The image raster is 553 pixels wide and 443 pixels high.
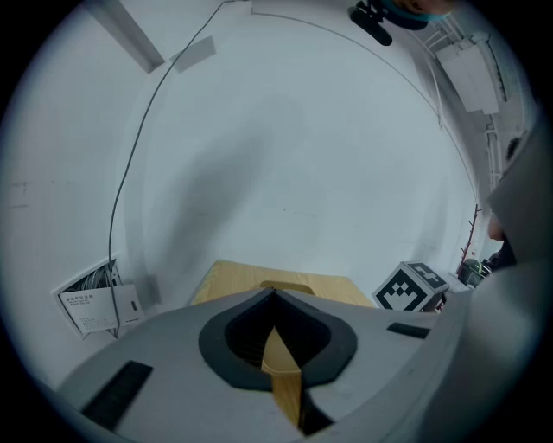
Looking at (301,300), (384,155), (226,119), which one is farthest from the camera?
(384,155)

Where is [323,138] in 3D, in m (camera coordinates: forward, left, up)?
(0.430, -0.180, 0.313)

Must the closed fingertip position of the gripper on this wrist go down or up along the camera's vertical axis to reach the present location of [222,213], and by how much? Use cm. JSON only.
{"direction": "up", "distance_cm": 8.3}

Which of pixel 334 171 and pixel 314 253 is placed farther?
pixel 314 253

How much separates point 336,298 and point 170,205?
0.700 meters

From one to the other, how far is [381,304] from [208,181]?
0.537 metres

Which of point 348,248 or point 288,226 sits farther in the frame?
point 348,248

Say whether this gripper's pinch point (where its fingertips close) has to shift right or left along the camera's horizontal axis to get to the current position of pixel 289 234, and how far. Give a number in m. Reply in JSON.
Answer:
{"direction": "right", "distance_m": 0.045}

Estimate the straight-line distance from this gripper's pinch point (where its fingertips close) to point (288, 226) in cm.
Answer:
37.7

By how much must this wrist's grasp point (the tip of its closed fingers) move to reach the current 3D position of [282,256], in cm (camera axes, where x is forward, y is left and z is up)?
(39.6, -1.6, -8.5)

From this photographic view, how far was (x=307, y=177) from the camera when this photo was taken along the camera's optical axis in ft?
1.491

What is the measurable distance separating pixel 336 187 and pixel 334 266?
1.150ft

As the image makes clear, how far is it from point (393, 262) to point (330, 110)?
0.871 meters

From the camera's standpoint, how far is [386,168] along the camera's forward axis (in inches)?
19.03

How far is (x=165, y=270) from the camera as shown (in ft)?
1.502

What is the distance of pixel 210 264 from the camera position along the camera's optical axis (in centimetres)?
47.6

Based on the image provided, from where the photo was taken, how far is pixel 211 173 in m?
0.412

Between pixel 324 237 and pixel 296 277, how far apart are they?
196mm

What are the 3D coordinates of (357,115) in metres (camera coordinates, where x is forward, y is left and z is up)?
(0.420, -0.353, 0.462)

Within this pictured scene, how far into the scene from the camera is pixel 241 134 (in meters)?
0.397

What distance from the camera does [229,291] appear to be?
340 mm

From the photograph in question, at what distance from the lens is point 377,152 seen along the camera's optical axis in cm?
46.3

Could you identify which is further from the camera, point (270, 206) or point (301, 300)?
point (270, 206)

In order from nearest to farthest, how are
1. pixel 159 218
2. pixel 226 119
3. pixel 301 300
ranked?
pixel 301 300 < pixel 226 119 < pixel 159 218

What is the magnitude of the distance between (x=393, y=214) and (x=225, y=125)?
0.853 meters

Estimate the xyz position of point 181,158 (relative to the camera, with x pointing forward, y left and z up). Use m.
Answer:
(0.385, 0.340, 0.227)

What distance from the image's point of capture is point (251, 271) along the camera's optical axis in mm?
463
